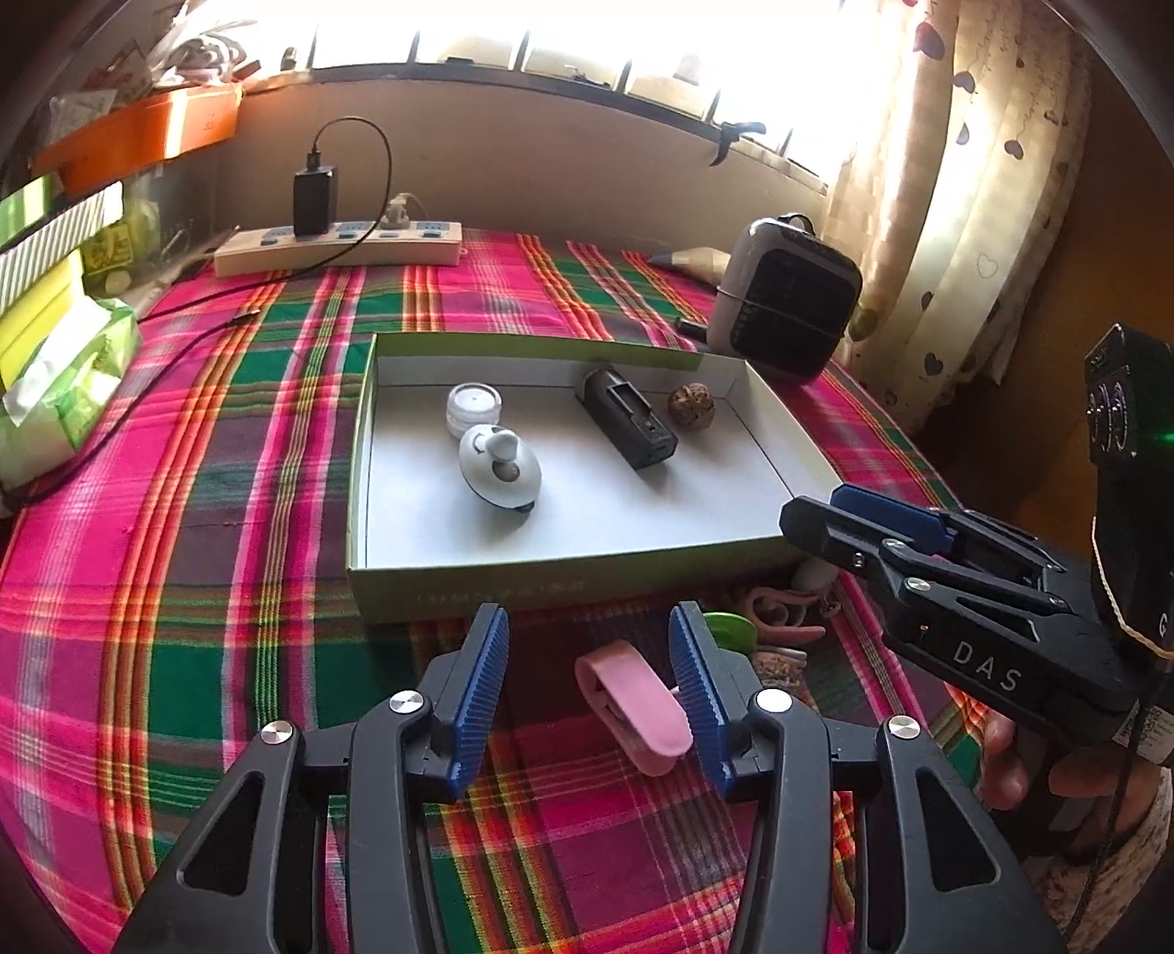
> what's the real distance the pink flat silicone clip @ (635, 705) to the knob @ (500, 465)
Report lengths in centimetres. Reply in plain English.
The direct distance between the pink flat silicone clip @ (635, 705) and the knob @ (500, 465) works out to 10.8 cm.
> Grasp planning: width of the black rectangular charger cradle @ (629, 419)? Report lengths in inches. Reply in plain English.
The span of the black rectangular charger cradle @ (629, 419) from edge to edge is 1.2 in.
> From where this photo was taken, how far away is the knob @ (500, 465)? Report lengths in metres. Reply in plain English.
The knob @ (500, 465) is at a depth of 0.185 m.
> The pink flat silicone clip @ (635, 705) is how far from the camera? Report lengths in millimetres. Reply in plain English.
The pink flat silicone clip @ (635, 705) appears at a camera distance of 132 mm.
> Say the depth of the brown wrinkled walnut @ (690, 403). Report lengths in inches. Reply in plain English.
The z-distance from the camera to the brown wrinkled walnut @ (690, 403) is 10.2 in.
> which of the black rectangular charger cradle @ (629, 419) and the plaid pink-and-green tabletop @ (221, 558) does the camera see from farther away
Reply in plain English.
Comparing the plaid pink-and-green tabletop @ (221, 558) and the black rectangular charger cradle @ (629, 419), the more distant object is the black rectangular charger cradle.
